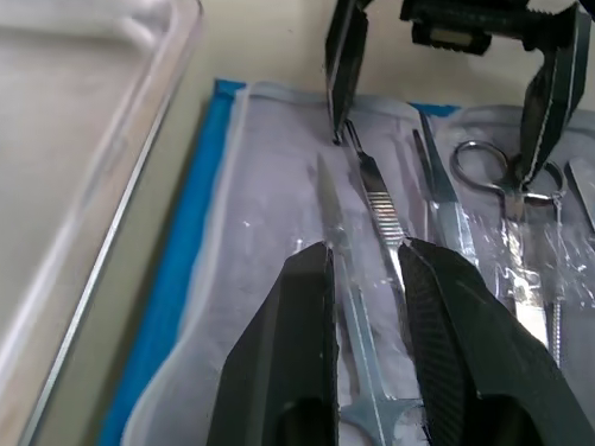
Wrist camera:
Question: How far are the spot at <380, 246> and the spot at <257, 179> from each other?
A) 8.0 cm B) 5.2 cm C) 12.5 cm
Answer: B) 5.2 cm

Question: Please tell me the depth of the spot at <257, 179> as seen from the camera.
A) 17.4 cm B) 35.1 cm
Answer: A) 17.4 cm

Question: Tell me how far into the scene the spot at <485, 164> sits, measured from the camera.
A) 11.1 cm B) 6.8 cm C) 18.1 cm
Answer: C) 18.1 cm

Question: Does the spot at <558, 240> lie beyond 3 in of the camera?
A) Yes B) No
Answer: A) Yes

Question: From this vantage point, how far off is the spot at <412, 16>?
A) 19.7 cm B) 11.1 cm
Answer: A) 19.7 cm

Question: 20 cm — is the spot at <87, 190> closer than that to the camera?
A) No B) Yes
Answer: B) Yes

